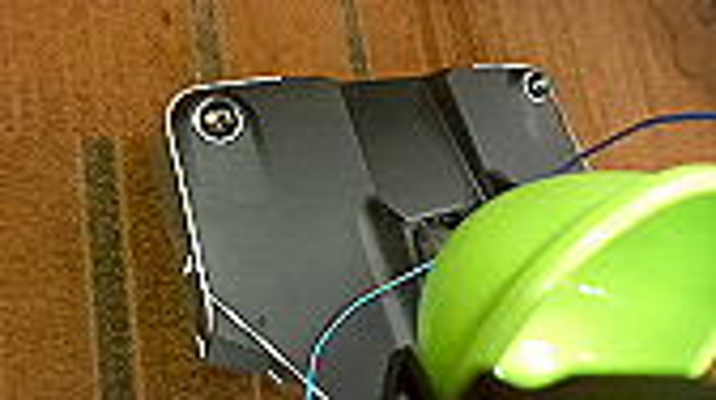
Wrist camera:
<question>How far is pixel (x=543, y=151) from pixel (x=266, y=108)? Use cm.</question>
<answer>around 47.7 cm</answer>
<question>Depth to the lime-green bowl near (x=577, y=287), please. Use cm.</question>
<answer>around 15.7 cm</answer>
